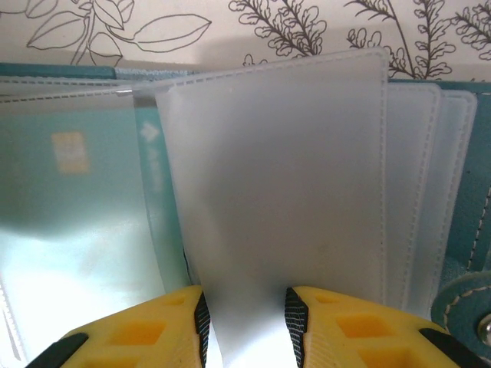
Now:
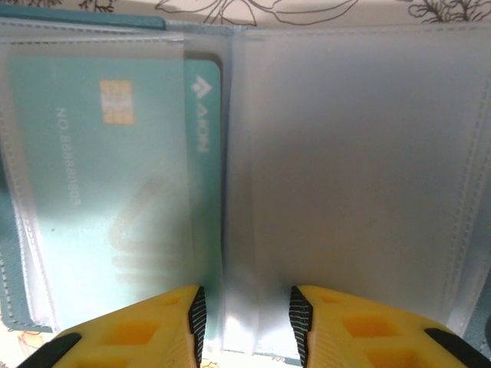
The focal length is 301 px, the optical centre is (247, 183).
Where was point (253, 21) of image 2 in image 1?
[119, 53]
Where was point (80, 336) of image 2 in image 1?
on the gripper
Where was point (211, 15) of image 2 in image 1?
[79, 50]
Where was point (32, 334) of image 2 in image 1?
out of view
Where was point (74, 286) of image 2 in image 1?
out of view
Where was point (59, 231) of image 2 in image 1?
out of view
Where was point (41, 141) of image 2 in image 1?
out of view
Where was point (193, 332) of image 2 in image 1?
on the gripper
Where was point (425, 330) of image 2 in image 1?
on the gripper
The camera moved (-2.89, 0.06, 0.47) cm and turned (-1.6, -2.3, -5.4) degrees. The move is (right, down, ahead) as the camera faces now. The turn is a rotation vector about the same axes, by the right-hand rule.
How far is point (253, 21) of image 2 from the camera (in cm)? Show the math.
Match in image 1: (119, 53)
Lens distortion: small
Corrected for the turn = (119, 53) rotated by (1.6, 2.3, 5.4) degrees = (145, 34)
Shift in x = 145 - 253 = -108 px
Pixels from centre = 145 - 247 = -102 px
Depth = (focal length * move right - pixels from centre * move ahead) / shift = (301 * (-2.89) - (-102) * 0.47) / (-108) = (-869.89 - (-47.94)) / (-108) = -821.95 / (-108) = 7.6 cm
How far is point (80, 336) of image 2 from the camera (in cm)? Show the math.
Match in image 1: it moves with the camera, so can't triangulate
Depth by eye ≈ 6.2 cm
